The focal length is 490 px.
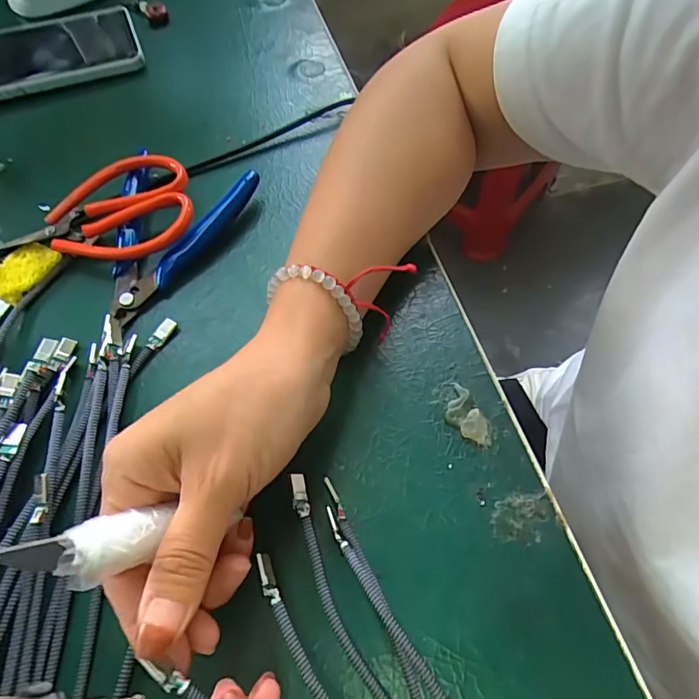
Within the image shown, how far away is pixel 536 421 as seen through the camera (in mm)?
449

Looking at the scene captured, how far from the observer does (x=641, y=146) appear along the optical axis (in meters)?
0.23

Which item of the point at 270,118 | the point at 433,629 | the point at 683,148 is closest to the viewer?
the point at 433,629

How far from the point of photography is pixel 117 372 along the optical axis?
24.8 centimetres

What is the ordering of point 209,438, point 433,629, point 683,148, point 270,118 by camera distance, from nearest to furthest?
point 209,438 < point 433,629 < point 683,148 < point 270,118

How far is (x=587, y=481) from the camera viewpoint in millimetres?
277

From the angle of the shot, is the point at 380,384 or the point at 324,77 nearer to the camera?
the point at 380,384

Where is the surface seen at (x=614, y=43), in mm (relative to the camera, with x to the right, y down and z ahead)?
(110, -127, 205)

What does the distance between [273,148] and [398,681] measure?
317 millimetres

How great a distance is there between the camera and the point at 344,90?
36.5cm

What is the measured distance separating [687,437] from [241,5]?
18.23 inches

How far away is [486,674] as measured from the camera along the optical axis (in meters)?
0.19

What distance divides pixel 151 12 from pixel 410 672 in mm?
514

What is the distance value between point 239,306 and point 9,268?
13.7 centimetres

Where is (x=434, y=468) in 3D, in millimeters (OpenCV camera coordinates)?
(40, 56, 228)

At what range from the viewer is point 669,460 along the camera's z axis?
216 millimetres

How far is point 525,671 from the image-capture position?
7.47 inches

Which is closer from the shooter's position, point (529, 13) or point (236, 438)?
point (236, 438)

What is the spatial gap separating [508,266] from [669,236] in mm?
992

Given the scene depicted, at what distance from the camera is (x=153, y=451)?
0.552 ft

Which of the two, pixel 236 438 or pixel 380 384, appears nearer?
pixel 236 438

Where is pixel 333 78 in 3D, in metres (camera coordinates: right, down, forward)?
(-0.012, -0.202, 0.371)

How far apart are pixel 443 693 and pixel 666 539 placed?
0.13 m
